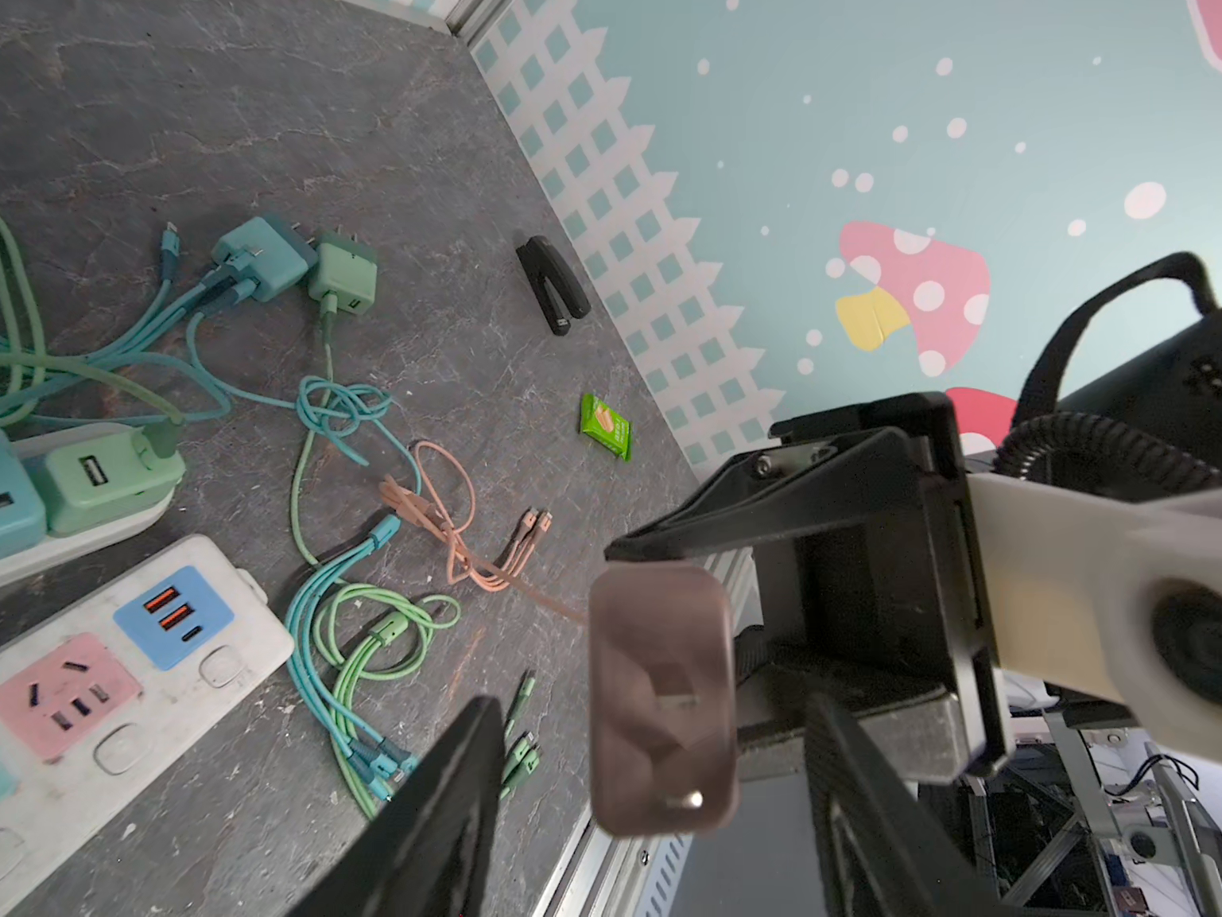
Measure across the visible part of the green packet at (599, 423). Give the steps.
Real size ≈ 7.4 cm
Edges: (581, 409), (630, 446)
Apparent size = sqrt((630 - 581)^2 + (446 - 409)^2) = 61 px
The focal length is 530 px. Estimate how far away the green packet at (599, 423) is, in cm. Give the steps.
Depth = focal length * real size / apparent size = 530 * 7.4 / 61 = 64.3 cm
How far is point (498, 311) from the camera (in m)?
0.556
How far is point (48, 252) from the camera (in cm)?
28.6
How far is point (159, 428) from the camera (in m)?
0.215
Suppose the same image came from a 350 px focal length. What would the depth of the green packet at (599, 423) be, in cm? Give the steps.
Depth = focal length * real size / apparent size = 350 * 7.4 / 61 = 42.5 cm
